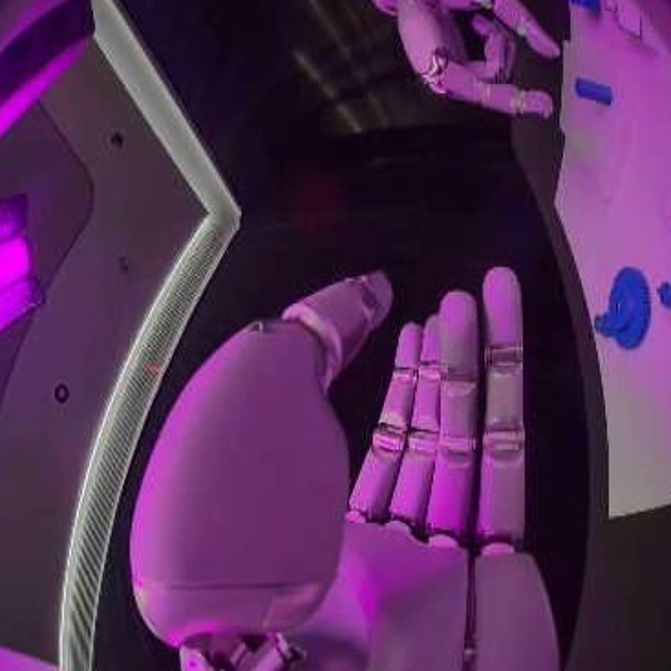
Question: Quick one: depth of point (150, 198)? (Unit: m)
Answer: 1.35

Question: Which is nearest the camera out of point (189, 163) and point (145, 269)?
Answer: point (145, 269)

Question: I want to know how far point (147, 176) is from the camera. (Unit: m)
Answer: 1.30

Question: How far does the camera sit from point (161, 141)? (Unit: m)
Answer: 1.36

Question: what is distance of point (187, 251) to the camera
(Unit: m)
Answer: 1.59

Question: Roughly how far is point (147, 176) from point (145, 269) in the actual scene? (Unit: m)
Answer: 0.53

Question: What is the true 3D distance from point (189, 163) to point (187, 251)? (Unit: m)
Answer: 0.60

